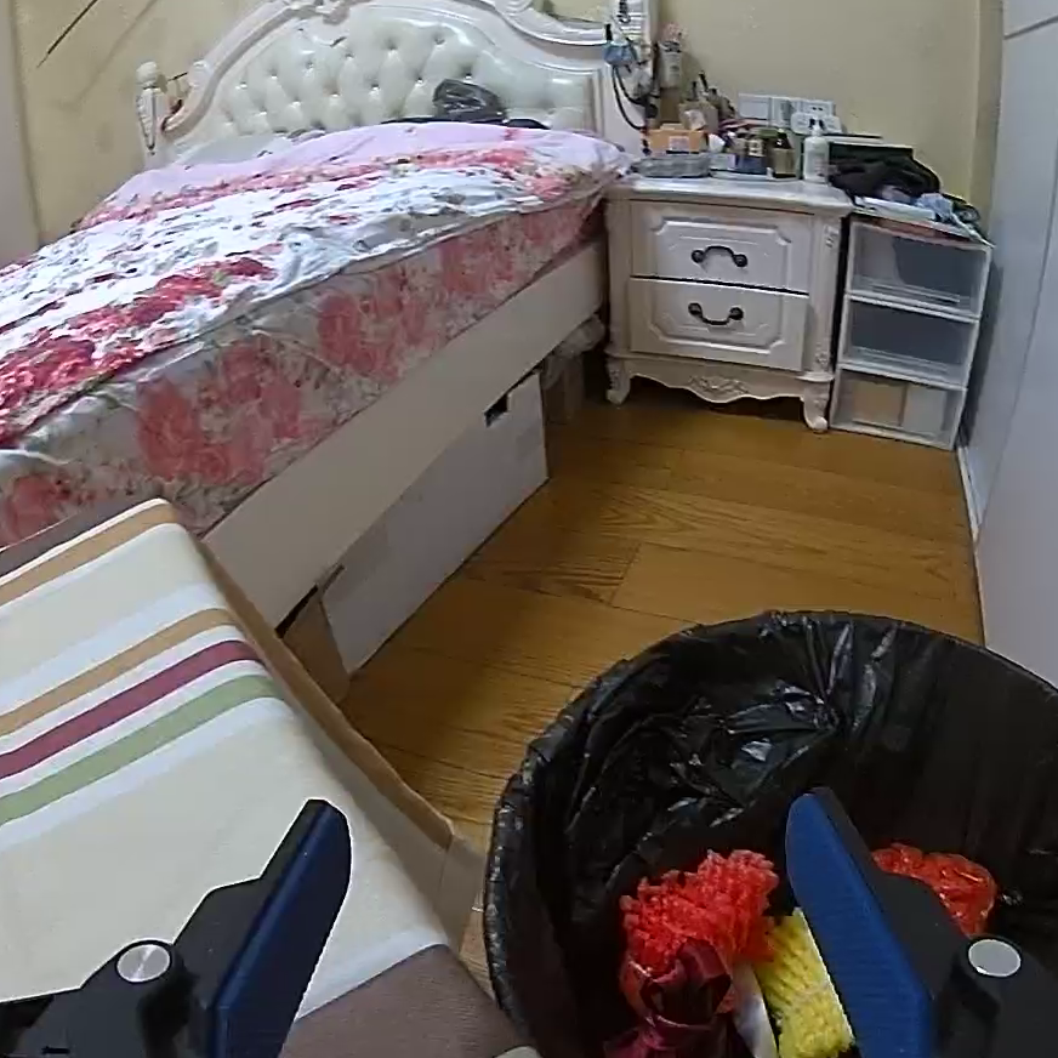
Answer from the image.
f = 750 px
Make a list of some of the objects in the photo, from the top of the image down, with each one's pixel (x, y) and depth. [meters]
1. white storage box: [896, 259]; 1.378 m
2. white nightstand: [723, 289]; 1.502 m
3. white storage box: [897, 342]; 1.493 m
4. white storage box: [908, 410]; 1.574 m
5. white storage box: [498, 464]; 1.329 m

